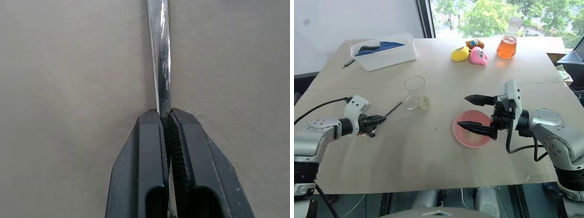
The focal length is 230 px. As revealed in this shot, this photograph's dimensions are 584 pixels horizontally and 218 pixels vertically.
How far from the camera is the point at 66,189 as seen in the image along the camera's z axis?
0.325 feet

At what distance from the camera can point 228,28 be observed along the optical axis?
0.357 feet

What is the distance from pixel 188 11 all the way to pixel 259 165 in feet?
0.25

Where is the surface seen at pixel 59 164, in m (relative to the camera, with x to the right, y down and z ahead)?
(-0.037, 0.024, 0.101)

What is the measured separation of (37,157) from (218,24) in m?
0.10

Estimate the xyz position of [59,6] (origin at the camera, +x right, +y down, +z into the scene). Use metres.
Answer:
(-0.042, -0.051, 0.111)

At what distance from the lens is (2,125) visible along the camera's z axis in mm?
103

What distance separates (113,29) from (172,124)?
56 mm

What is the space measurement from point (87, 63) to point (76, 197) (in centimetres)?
6.0

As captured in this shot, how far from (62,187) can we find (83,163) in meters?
0.01

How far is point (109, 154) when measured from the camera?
0.335ft

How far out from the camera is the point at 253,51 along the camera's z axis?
0.11 meters

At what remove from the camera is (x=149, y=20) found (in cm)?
10.8

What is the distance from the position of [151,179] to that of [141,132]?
0.057 feet

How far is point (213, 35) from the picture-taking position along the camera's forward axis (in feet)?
0.35

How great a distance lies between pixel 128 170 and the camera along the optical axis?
0.07 m

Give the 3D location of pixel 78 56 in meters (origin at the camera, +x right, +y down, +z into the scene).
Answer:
(-0.031, -0.025, 0.108)

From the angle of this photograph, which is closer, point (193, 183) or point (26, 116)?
point (193, 183)

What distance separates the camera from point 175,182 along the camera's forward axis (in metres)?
0.08

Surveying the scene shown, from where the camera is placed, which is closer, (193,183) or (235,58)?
(193,183)

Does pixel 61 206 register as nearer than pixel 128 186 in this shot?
No
